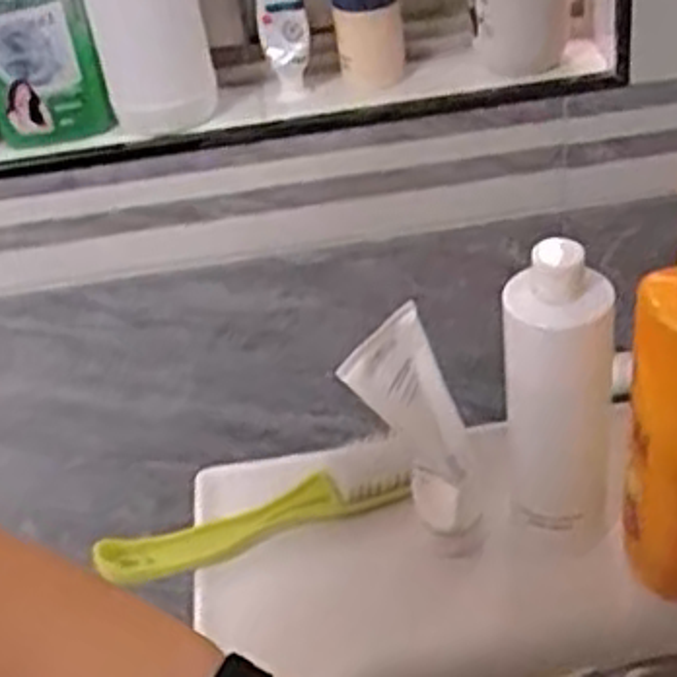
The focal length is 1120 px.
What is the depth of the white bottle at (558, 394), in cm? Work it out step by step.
Edge pixels: (558, 236), (558, 554)
Real size across the view ≈ 18.1 cm
Size in pixels = 554 − 236 = 318 px
Distance from the camera = focal length × real size ÷ size in pixels = 1120 × 18.1 ÷ 318 = 63.7 cm
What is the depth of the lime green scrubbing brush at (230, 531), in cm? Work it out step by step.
Edge pixels: (99, 573), (407, 477)
Real size across the view ≈ 20.4 cm
Size in pixels = √((407 − 99)² + (573 − 477)²) = 323 px
Distance from the camera = focal length × real size ÷ size in pixels = 1120 × 20.4 ÷ 323 = 70.7 cm
